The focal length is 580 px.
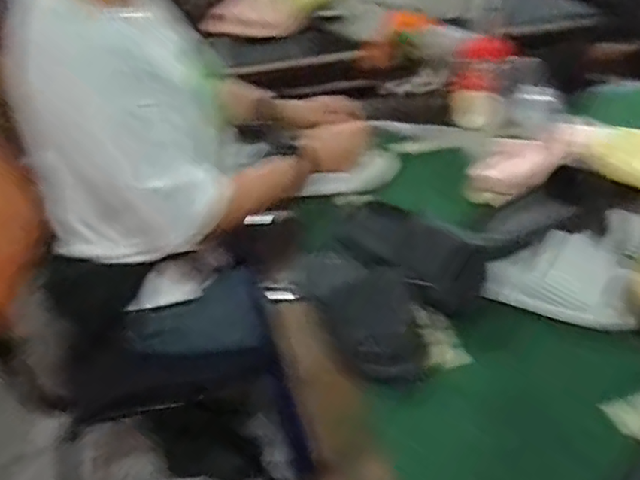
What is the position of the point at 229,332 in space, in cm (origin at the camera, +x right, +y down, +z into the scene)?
(-15.5, 16.0, 100.5)

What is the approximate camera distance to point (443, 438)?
568mm

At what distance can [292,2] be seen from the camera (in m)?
1.283

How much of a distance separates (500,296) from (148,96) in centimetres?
51.2

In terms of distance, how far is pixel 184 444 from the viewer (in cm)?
128.9

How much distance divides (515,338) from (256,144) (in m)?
0.522

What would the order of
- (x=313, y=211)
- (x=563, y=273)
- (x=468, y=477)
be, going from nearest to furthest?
(x=468, y=477)
(x=563, y=273)
(x=313, y=211)

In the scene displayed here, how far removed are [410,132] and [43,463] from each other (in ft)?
3.354

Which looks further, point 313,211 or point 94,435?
point 94,435

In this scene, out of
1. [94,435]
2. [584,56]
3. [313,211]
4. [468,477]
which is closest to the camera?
[468,477]

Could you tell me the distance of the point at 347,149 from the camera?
3.135 ft

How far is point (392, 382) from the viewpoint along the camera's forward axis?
626 mm

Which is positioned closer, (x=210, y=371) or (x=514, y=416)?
(x=514, y=416)

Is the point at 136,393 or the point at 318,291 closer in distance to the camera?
the point at 318,291

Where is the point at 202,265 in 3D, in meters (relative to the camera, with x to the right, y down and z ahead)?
(-0.189, 0.041, 0.949)

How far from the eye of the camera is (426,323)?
69.3 centimetres

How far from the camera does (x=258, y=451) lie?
51.28 inches

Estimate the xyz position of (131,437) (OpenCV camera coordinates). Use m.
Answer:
(-0.400, 0.421, 1.259)

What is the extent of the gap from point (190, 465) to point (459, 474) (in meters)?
0.892

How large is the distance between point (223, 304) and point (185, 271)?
0.290 feet

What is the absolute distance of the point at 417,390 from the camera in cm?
61.5

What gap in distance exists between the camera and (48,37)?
780 millimetres

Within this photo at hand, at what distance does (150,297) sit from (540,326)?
602 millimetres
